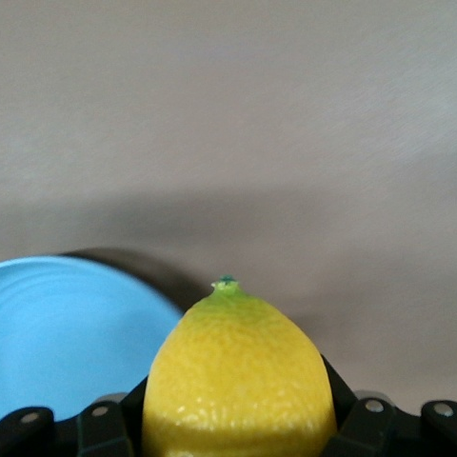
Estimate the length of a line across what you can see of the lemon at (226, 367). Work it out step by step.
Actual size ≈ 5.4 cm
Edge pixels: (151, 367), (324, 367)
Apparent size = 324 - 151 = 173 px
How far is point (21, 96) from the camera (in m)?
0.211
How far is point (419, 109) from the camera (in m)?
0.199
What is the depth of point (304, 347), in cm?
11.5
